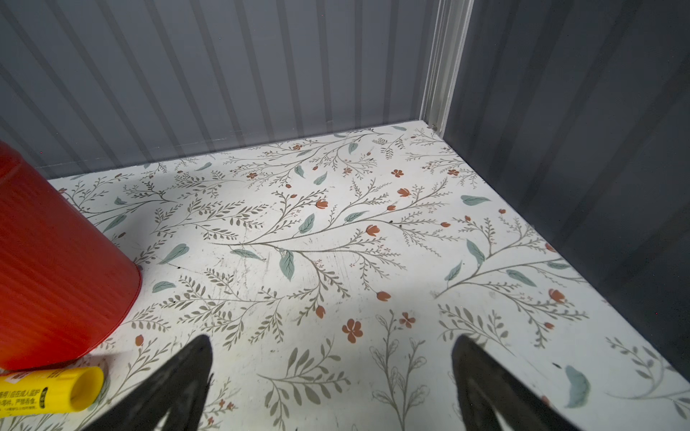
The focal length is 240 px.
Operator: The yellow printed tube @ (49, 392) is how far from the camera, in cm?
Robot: 16.0 cm
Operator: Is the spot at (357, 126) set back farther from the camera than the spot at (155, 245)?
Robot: yes
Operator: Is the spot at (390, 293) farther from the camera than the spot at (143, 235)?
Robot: no
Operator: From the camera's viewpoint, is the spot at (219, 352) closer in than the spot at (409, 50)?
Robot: yes
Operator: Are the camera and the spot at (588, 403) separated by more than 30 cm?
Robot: no
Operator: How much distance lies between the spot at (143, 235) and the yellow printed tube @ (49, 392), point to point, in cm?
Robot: 16.2 cm
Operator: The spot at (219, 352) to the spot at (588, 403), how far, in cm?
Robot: 26.0 cm
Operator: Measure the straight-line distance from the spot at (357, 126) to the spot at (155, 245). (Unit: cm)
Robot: 37.4 cm
